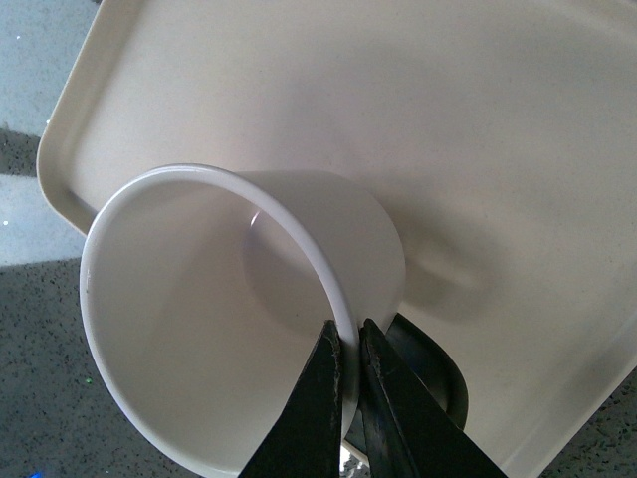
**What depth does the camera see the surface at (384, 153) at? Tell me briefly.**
That's 187 millimetres.

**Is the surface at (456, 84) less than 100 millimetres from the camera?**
No.

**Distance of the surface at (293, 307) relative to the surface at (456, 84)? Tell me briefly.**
~126 millimetres

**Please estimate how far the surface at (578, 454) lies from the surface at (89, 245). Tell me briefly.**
roughly 208 millimetres

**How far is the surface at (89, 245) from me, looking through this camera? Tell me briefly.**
I'd estimate 113 millimetres.

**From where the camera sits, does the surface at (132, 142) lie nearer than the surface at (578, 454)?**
No.

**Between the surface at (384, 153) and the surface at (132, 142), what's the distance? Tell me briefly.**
Around 142 millimetres, point to point.

